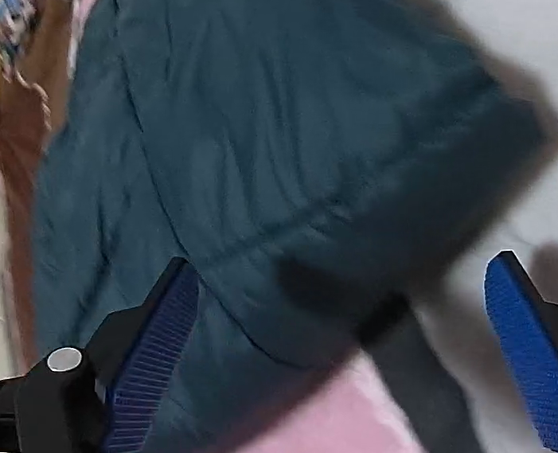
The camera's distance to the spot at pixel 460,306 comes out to 15 cm.
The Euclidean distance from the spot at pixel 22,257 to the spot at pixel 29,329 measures 18 cm.
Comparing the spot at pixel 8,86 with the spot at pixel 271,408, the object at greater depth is the spot at pixel 8,86.
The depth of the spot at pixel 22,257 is 108 cm.
